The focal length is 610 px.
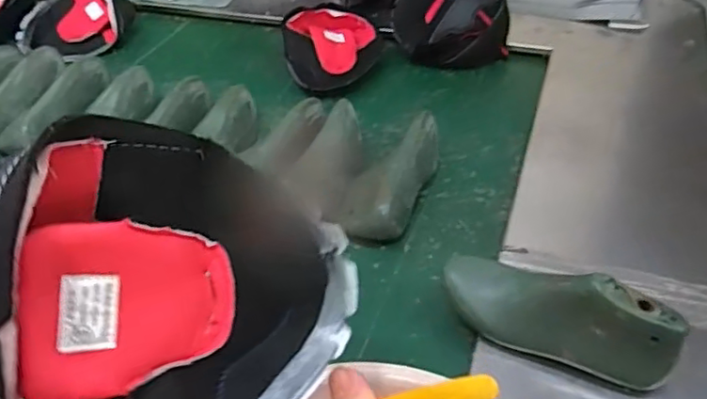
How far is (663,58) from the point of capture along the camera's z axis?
39.91 inches

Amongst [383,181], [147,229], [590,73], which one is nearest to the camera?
[147,229]

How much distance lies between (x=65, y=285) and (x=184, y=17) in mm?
1122

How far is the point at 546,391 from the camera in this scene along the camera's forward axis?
0.59 meters

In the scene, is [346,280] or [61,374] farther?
[346,280]

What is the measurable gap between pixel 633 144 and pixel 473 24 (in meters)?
0.32

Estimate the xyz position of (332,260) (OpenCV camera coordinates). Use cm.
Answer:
(-1.2, 3.6, 35.9)

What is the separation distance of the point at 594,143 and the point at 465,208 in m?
0.24

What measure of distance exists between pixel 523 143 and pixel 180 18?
78.6 centimetres

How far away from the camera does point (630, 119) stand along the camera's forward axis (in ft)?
2.98

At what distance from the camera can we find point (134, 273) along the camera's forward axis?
29.1 centimetres

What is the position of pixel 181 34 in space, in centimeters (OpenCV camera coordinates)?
(-35.1, -33.8, 125.1)

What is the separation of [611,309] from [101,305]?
42.9cm

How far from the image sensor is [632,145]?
885 mm

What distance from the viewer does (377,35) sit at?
3.669 feet

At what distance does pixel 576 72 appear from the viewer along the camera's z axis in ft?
3.28

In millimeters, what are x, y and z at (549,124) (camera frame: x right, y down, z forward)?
(297, -113, 925)

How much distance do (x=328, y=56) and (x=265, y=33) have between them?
197 mm

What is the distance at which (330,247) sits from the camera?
14.01 inches

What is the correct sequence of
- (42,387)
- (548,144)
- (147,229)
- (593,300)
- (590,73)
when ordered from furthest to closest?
(590,73) > (548,144) > (593,300) > (147,229) > (42,387)

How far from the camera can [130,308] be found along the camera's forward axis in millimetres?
290

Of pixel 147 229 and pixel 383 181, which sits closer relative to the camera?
pixel 147 229

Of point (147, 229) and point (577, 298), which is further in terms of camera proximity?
point (577, 298)
